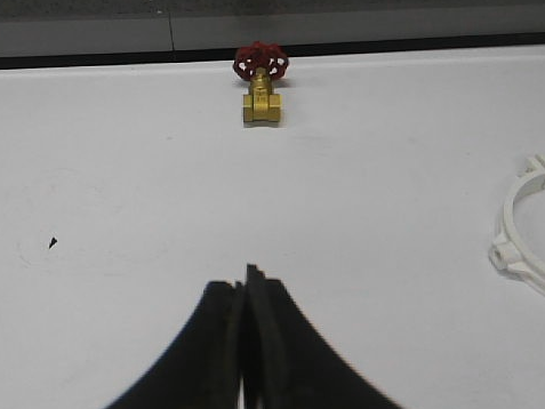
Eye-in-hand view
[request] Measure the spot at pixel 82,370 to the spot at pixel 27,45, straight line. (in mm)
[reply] 351
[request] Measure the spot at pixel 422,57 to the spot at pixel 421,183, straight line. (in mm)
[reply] 176
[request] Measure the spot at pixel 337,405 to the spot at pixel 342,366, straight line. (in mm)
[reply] 13
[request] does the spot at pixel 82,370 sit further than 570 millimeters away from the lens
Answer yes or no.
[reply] no
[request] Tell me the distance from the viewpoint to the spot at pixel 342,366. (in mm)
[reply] 86
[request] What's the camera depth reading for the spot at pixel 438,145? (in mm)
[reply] 486
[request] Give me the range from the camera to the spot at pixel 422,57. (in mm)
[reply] 571
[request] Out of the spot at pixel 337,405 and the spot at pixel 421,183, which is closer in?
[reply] spot at pixel 337,405
